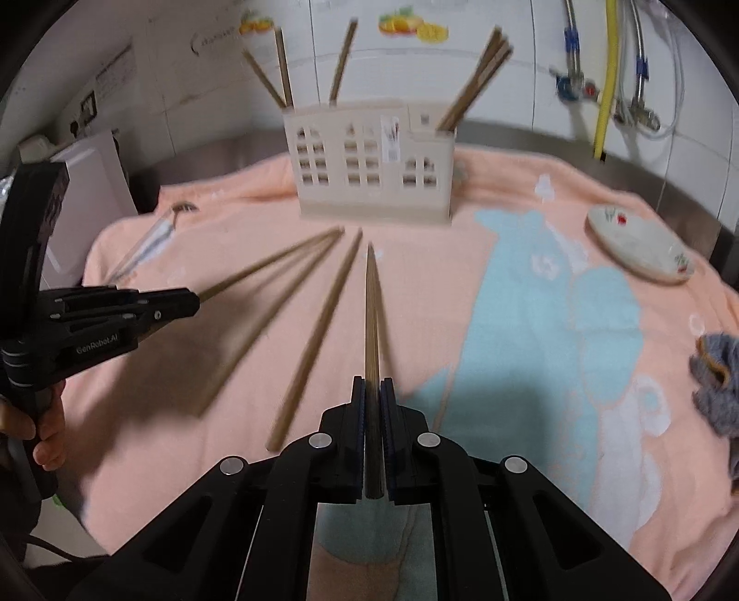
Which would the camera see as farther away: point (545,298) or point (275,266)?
point (275,266)
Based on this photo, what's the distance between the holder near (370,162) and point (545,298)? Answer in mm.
219
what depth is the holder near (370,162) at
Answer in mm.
271
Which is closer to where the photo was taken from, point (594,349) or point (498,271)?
point (594,349)
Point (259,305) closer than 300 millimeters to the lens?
yep
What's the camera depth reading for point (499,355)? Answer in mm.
173
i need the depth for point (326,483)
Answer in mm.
62
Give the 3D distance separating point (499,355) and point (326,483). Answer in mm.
149
